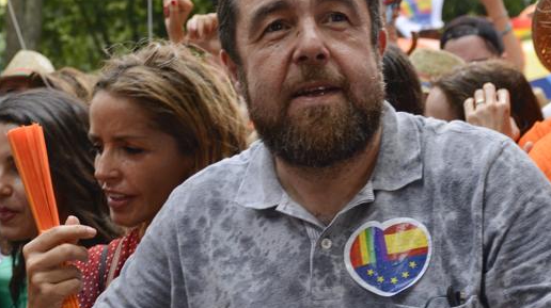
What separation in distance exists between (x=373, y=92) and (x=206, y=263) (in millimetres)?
465

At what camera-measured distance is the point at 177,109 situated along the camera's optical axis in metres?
3.09

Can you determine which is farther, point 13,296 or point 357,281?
point 13,296

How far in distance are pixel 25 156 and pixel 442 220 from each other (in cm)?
93

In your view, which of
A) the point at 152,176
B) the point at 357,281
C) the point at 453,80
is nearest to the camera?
the point at 357,281

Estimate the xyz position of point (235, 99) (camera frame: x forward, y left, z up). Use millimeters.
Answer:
(3284, 113, 153)

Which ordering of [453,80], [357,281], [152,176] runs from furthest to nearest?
[453,80]
[152,176]
[357,281]

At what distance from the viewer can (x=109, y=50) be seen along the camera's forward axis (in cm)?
360

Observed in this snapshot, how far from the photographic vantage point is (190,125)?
3.12 metres

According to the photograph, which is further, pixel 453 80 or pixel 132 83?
pixel 453 80

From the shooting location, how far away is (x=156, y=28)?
2136 centimetres

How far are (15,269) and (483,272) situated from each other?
164 cm

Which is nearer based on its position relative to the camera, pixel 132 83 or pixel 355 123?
pixel 355 123

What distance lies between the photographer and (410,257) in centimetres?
205

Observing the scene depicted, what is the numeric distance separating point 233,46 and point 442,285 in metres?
0.73

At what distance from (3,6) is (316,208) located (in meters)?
16.9

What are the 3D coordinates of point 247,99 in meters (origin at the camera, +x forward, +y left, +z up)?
(2.38, 0.06, 0.11)

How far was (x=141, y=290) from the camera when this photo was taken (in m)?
2.27

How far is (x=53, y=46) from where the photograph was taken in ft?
63.7

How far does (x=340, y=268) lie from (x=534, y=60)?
296 inches

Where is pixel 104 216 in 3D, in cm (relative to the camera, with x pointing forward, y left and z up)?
(347, 51, -19)

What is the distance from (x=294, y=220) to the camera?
7.08ft

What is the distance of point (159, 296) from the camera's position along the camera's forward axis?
2.27m
